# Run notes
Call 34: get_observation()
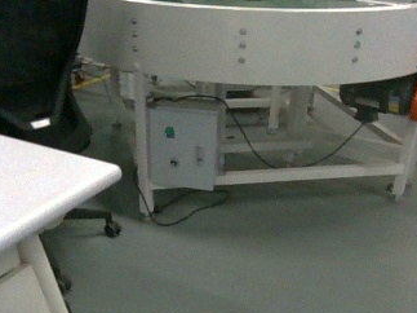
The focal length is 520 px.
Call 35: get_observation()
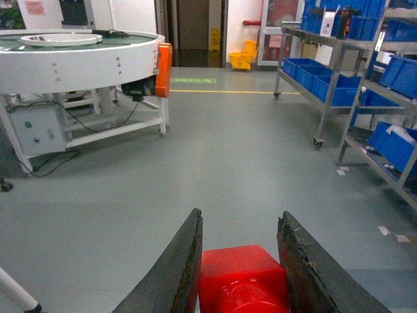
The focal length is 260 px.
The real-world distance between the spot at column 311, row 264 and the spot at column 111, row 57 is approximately 1.91 metres.
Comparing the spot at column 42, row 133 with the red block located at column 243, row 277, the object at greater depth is the spot at column 42, row 133.
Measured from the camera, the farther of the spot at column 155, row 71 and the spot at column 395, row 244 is the spot at column 155, row 71.
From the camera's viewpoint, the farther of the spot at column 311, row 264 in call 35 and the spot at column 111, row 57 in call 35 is the spot at column 111, row 57 in call 35.
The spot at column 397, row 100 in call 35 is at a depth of 1.45 metres.
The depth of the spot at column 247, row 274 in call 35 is 0.09 metres.
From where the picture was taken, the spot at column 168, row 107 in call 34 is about 1.90 metres away.
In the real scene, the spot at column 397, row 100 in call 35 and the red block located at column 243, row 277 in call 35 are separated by 1.75 metres, point to point.
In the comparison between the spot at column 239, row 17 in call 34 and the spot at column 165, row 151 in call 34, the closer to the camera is the spot at column 239, row 17 in call 34.
